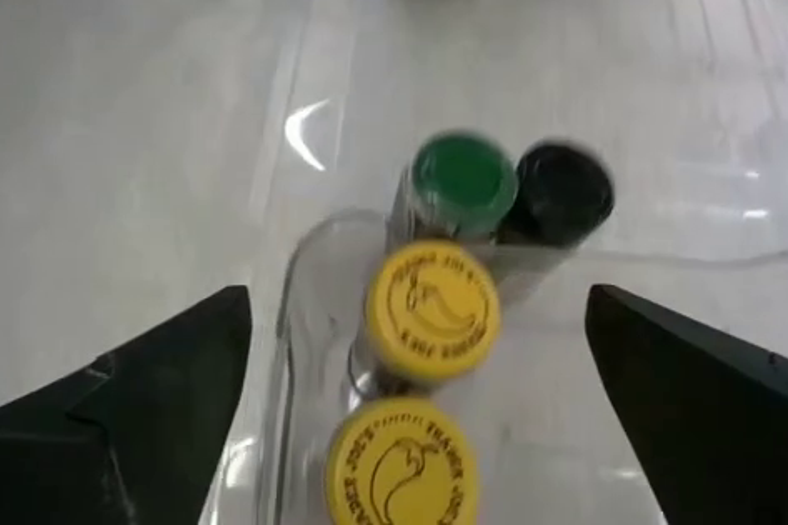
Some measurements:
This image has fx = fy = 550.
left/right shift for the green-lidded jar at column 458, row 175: Right 2.2 centimetres.
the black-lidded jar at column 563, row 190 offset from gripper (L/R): Right 6.7 centimetres.
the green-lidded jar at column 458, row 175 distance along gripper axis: 12.1 centimetres.
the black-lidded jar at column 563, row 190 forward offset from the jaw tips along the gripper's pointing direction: 12.5 centimetres.
